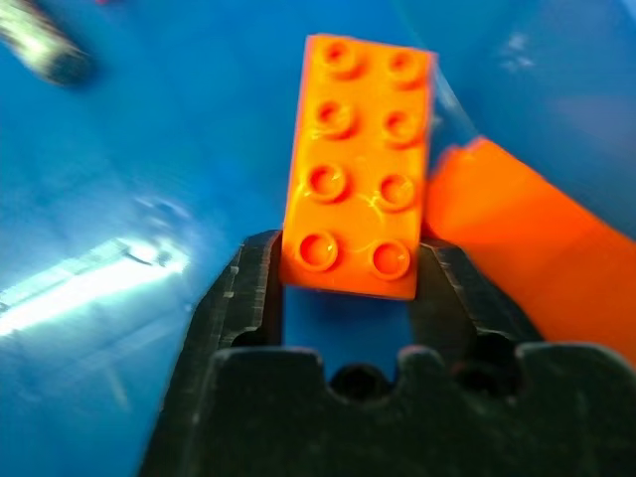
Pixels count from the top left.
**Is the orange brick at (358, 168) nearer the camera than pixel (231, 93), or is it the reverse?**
orange brick at (358, 168)

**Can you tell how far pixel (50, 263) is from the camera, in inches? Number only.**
4.5

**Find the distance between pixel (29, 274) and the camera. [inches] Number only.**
4.4

